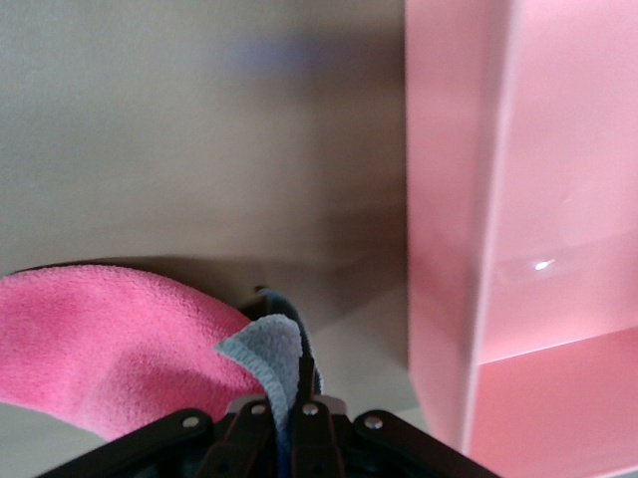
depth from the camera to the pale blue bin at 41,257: can't see any pale blue bin
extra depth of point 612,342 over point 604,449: 7 centimeters
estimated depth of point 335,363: 30 centimeters
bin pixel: 543,263
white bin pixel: no white bin in view
